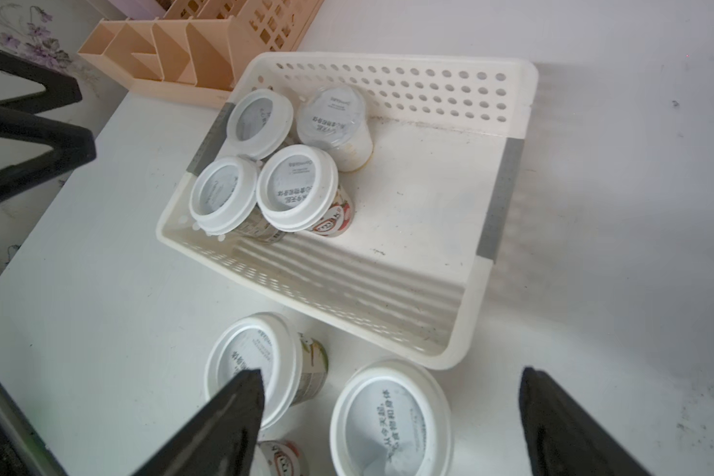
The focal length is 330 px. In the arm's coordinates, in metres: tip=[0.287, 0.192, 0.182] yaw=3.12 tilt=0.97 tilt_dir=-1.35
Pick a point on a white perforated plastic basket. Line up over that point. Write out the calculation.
White perforated plastic basket: at (393, 281)
Where the gripper would land: (463, 382)
Gap right in the image ≈ -0.055 m
Gap up in the image ≈ 0.074 m
Image right, in the arm's axes = (cos(yaw), sin(yaw)) = (cos(3.12), sin(3.12)) = (-1.000, 0.022)
Image up, in the arm's axes = (-sin(yaw), cos(yaw)) = (-0.022, -1.000)
Move = gap right × image right + gap up × image up = -0.055 × (-1.000, 0.022) + 0.074 × (-0.022, -1.000) = (0.053, -0.075) m
Goal = tip + move = (0.287, 0.192) + (0.053, -0.075) = (0.340, 0.117) m
Distance to move = √(0.053² + (-0.075)²) = 0.092 m
Lined up already (within 0.02 m)? 0.092 ≥ 0.02, so no
